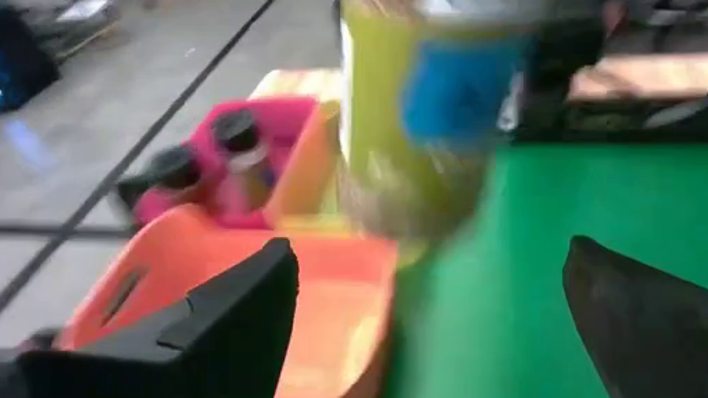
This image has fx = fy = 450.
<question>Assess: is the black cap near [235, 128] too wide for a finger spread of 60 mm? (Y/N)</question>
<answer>N</answer>
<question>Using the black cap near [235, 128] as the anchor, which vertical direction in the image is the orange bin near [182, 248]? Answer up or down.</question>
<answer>down</answer>
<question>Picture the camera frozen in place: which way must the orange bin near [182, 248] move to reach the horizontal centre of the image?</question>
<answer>right</answer>
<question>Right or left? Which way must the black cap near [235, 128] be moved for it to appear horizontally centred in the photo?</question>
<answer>right</answer>
